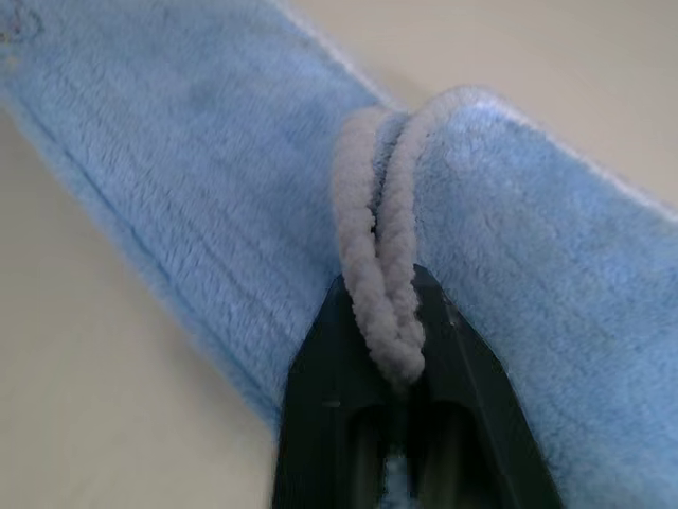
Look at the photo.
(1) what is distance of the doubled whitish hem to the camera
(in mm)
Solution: 75
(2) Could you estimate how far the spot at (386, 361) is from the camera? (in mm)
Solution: 62
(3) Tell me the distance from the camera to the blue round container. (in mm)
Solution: no blue round container in this image
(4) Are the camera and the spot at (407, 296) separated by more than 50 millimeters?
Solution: yes
